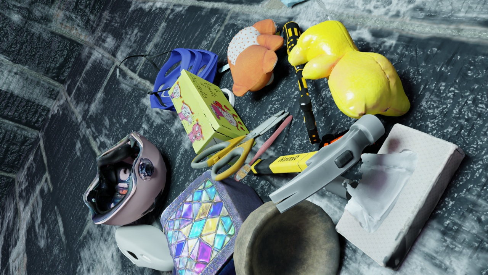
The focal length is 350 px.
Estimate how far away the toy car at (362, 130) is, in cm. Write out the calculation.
Edge pixels: (320, 160), (376, 117)
Real span across the line of sight ≈ 11.2 cm
Apparent span = sqrt((376 - 320)^2 + (160 - 117)^2) = 71 px
Depth = focal length * real span / apparent span = 350 * 11.2 / 71 = 55.2 cm
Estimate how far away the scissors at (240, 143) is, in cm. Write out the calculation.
Edge pixels: (191, 163), (289, 113)
Real span across the line of sight ≈ 21.3 cm
Apparent span = sqrt((289 - 191)^2 + (163 - 113)^2) = 110 px
Depth = focal length * real span / apparent span = 350 * 21.3 / 110 = 67.8 cm
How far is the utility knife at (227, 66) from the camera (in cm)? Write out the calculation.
Edge pixels: (218, 70), (281, 34)
Real span across the line of sight ≈ 18.2 cm
Apparent span = sqrt((281 - 218)^2 + (70 - 34)^2) = 73 px
Depth = focal length * real span / apparent span = 350 * 18.2 / 73 = 87.3 cm
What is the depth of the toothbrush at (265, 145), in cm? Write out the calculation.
Edge pixels: (292, 117), (235, 180)
Real span across the line of sight ≈ 15.8 cm
Apparent span = sqrt((292 - 235)^2 + (180 - 117)^2) = 85 px
Depth = focal length * real span / apparent span = 350 * 15.8 / 85 = 65.1 cm
